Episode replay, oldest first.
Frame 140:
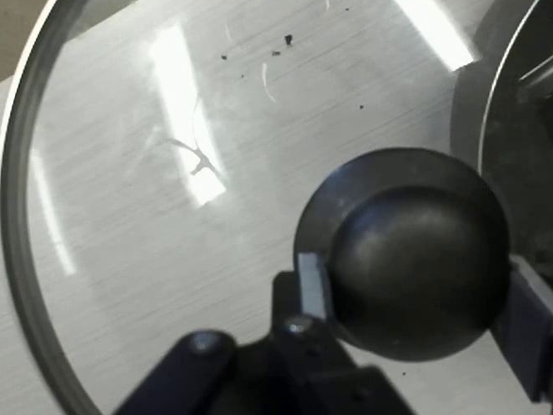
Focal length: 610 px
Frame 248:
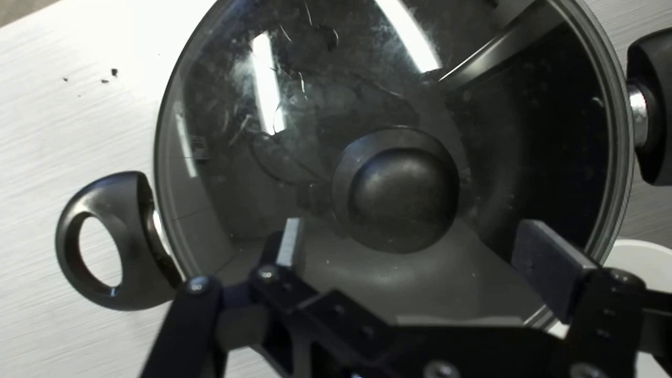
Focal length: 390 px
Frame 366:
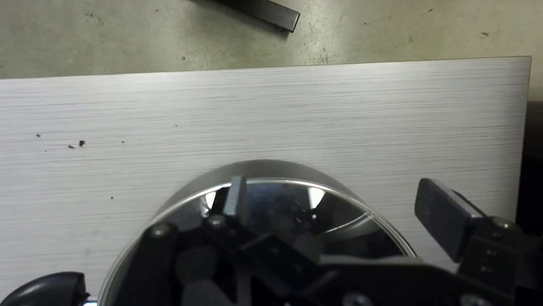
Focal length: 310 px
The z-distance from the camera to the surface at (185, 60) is 1198 mm.
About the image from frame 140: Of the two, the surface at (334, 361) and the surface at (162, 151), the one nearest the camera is the surface at (334, 361).
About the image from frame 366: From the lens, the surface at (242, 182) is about 148 mm away.
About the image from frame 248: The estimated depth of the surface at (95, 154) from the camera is 320 mm.
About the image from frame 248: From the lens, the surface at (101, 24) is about 303 mm away.
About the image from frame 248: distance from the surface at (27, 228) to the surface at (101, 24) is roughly 186 mm
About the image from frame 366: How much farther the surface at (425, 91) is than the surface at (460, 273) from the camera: 236 mm.
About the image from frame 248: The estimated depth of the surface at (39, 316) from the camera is 351 mm.
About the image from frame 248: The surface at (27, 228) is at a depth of 335 mm.
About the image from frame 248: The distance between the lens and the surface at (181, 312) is 98 mm.
